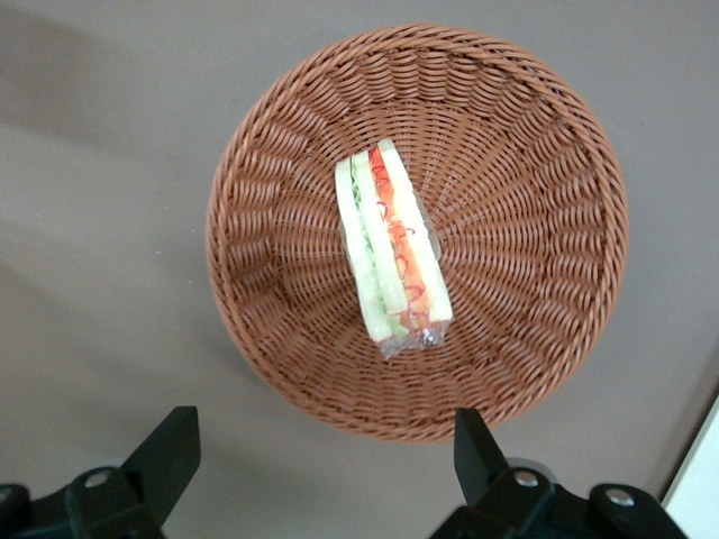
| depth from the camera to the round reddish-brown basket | 13.4 in |
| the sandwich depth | 10.1 in |
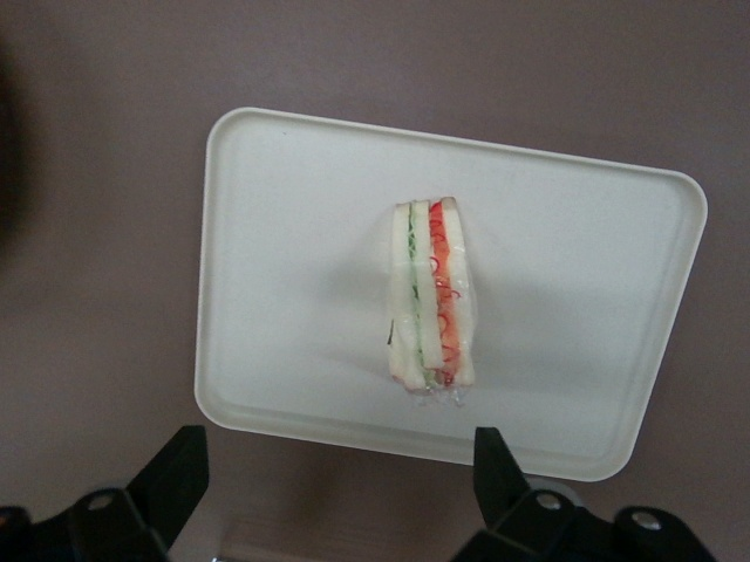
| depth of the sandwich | 11.9 in |
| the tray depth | 14.3 in |
